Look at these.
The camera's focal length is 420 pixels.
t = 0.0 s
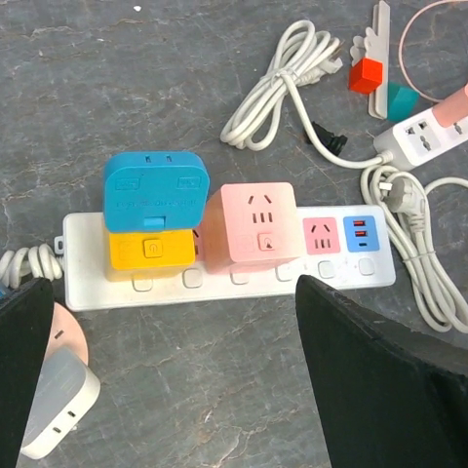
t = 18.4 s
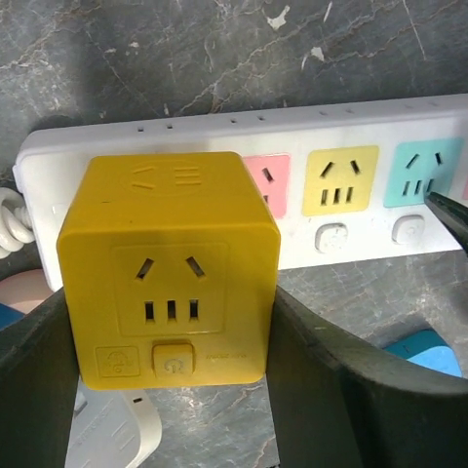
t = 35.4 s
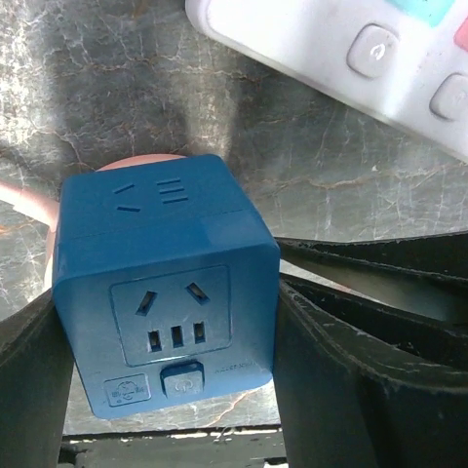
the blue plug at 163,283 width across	6 centimetres
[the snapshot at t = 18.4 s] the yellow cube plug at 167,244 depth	11 centimetres
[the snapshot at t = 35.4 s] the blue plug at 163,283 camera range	11 centimetres
